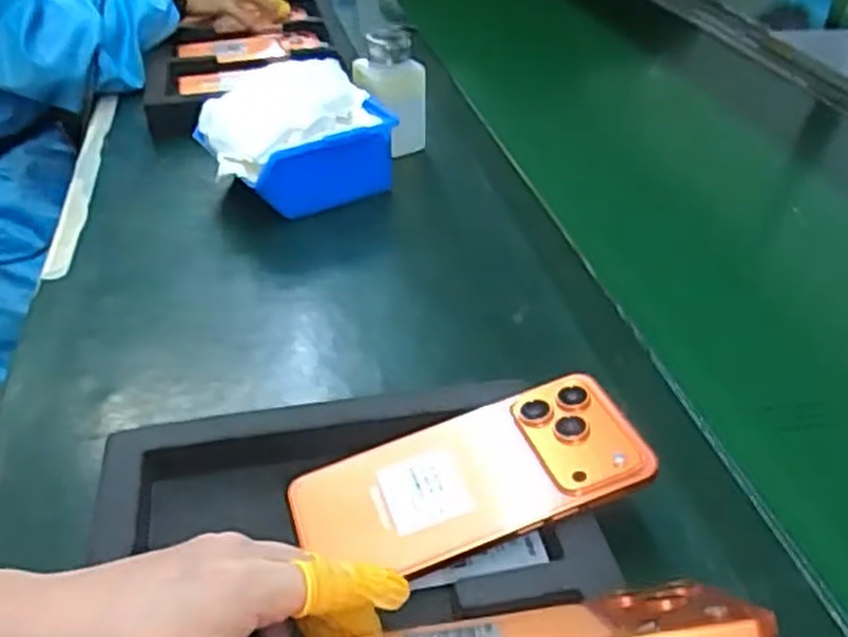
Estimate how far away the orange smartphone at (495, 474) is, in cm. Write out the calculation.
Edges: (302, 546), (628, 420)
Actual span across the view ~ 16.5 cm
Span in pixels = sqrt((628 - 302)**2 + (546 - 420)**2) = 350 px
Focal length ~ 810 px
Distance = focal length * actual span / span in pixels = 810 * 16.5 / 350 = 38.2 cm
